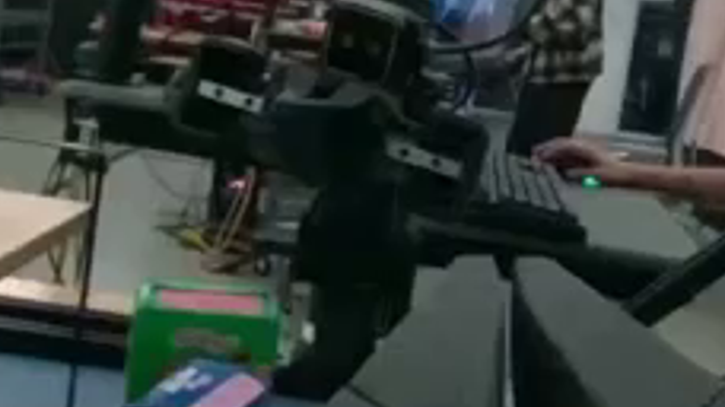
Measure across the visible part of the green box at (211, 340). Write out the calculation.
Real size ~ 7.6 cm
Endpoints: (128, 340), (278, 340)
Size in pixels = 278 - 128 = 150 px
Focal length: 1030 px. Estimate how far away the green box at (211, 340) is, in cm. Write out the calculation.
Depth = focal length * real size / size in pixels = 1030 * 7.6 / 150 = 52.2 cm
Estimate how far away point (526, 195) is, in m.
1.24
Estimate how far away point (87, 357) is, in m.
0.76
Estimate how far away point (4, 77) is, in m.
5.22
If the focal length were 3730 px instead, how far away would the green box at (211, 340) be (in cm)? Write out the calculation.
Depth = focal length * real size / size in pixels = 3730 * 7.6 / 150 = 189.0 cm
